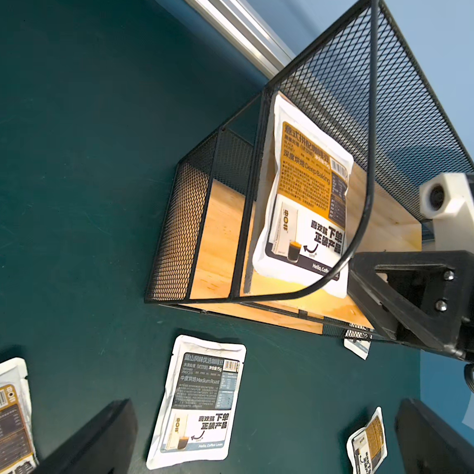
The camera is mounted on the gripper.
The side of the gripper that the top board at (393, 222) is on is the right.
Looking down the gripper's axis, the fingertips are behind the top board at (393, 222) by 23 cm.
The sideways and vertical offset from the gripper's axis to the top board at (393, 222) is 14 cm right and 4 cm down.
